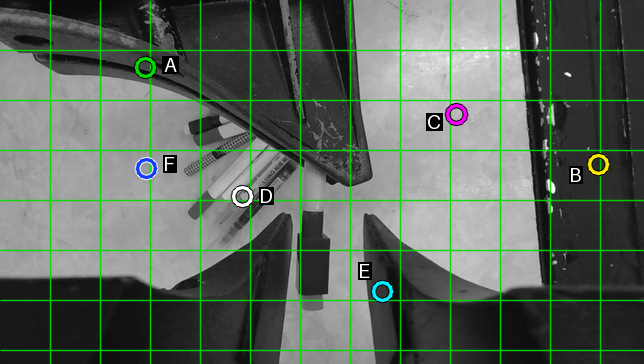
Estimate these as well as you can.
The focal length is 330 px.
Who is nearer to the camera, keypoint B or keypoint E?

Keypoint E

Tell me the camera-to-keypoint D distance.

0.309 meters

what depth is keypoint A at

0.102 meters

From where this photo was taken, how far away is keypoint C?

0.289 meters

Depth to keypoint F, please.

0.338 meters

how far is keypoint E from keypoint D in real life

0.236 meters

